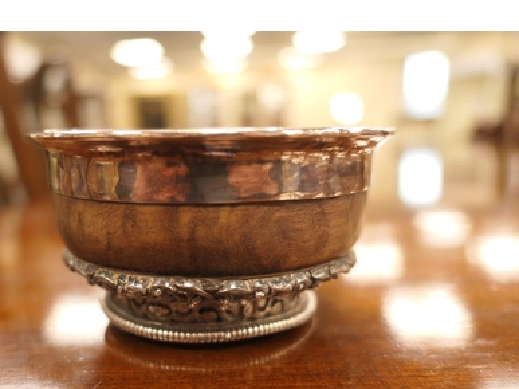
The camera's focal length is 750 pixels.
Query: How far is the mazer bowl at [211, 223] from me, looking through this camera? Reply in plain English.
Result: About 10 inches.
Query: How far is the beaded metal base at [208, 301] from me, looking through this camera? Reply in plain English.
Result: About 11 inches.
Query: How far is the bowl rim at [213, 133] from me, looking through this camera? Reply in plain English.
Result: About 10 inches.
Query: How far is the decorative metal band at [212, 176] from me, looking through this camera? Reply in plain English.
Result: About 10 inches.
